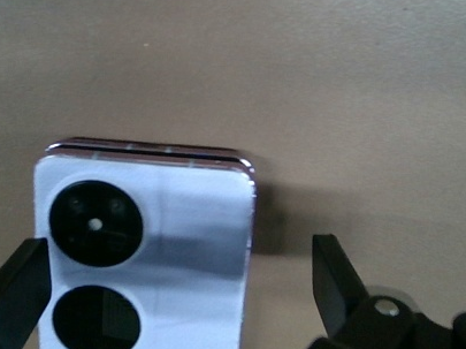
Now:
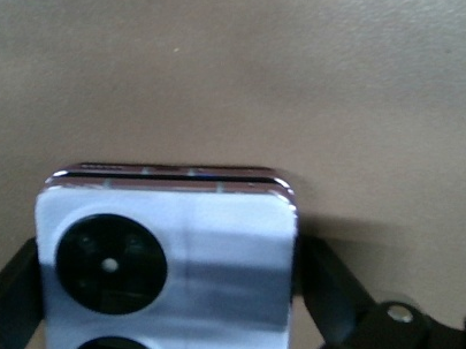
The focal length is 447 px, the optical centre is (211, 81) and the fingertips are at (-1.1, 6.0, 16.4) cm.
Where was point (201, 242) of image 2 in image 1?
[174, 207]
